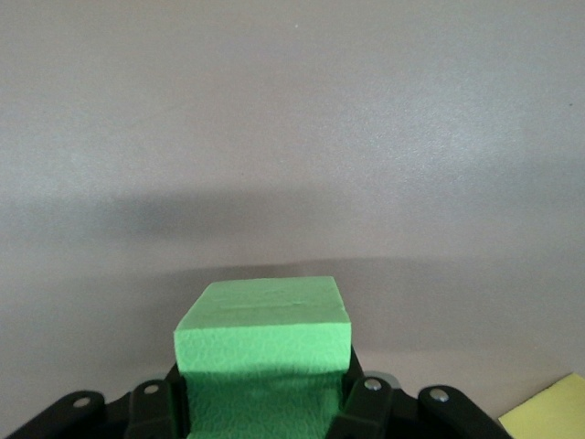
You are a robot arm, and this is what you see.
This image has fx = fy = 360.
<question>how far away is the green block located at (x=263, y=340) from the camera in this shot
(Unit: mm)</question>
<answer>Approximately 120 millimeters.</answer>
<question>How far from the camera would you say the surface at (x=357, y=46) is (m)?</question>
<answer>Its depth is about 0.212 meters.</answer>
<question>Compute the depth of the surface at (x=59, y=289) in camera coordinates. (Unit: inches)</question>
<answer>That's 9.3 inches.</answer>
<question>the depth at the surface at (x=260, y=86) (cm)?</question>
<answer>The surface at (x=260, y=86) sits about 21.6 centimeters away.</answer>
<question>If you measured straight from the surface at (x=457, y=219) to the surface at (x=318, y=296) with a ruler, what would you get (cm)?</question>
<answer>About 12.2 centimeters apart.</answer>
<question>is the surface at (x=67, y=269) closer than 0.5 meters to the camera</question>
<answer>yes</answer>
